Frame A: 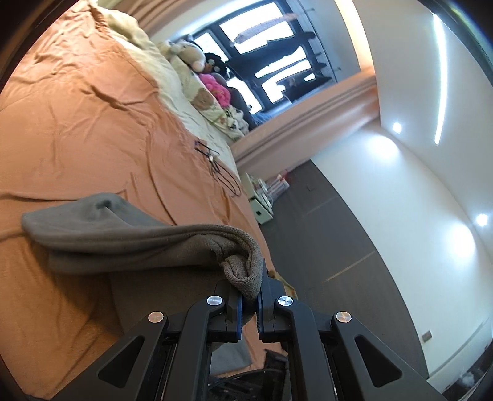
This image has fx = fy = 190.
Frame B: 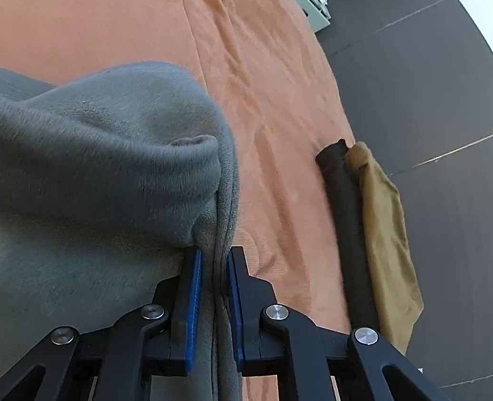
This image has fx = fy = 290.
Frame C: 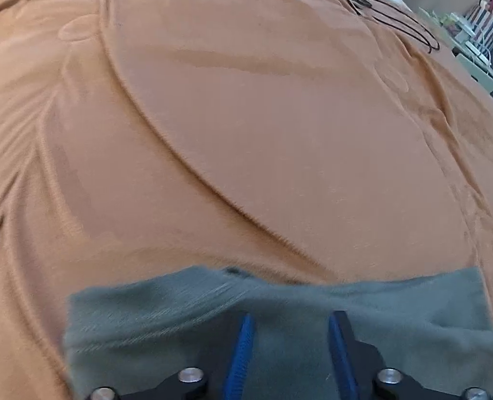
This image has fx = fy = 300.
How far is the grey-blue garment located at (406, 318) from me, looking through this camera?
0.141m.
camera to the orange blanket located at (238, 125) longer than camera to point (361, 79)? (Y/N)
N.
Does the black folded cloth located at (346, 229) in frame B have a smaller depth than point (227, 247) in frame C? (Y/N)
N.
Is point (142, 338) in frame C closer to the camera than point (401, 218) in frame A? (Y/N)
Y.
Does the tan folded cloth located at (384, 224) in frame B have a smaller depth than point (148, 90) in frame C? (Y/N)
N.
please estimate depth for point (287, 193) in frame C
0.202m.
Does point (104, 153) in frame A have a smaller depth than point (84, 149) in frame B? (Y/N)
N.
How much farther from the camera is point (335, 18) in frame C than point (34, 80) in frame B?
0.227m.
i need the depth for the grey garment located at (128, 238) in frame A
0.105m.
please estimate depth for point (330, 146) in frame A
2.075m.
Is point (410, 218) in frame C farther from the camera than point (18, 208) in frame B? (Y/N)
Y.
